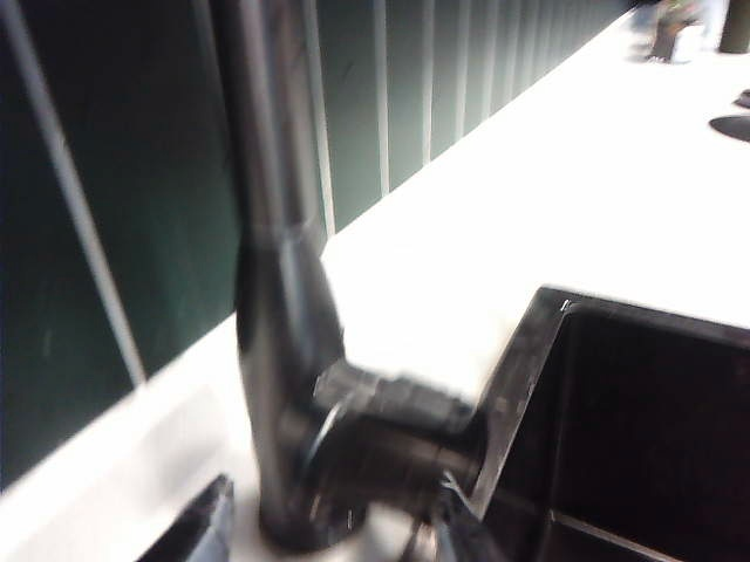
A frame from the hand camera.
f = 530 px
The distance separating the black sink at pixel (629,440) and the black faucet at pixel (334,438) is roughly three hundred two millimetres.
